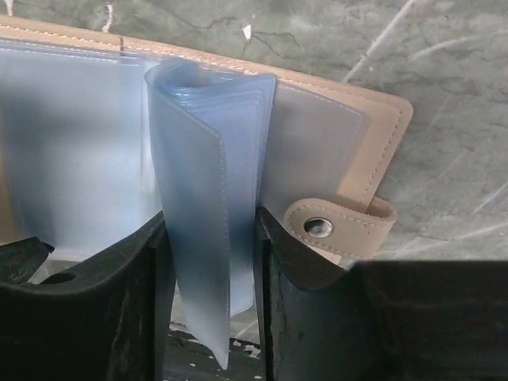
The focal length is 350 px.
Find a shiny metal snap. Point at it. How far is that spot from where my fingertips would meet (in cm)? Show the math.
Where the fingertips would meet: at (222, 210), depth: about 14.9 cm
Shiny metal snap: at (317, 226), depth: about 15.1 cm
Forward = object depth - fingertip depth = 15.1 - 14.9 = 0.2 cm
Right of the fingertips: about 4.1 cm
Down from the fingertips: about 0.7 cm
Straight-line distance = sqrt(forward^2 + right^2 + down^2) = sqrt(0.2^2 + 4.1^2 + 0.7^2) = 4.2 cm
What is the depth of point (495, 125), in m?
0.122
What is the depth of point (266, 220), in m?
0.122
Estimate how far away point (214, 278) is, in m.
0.124
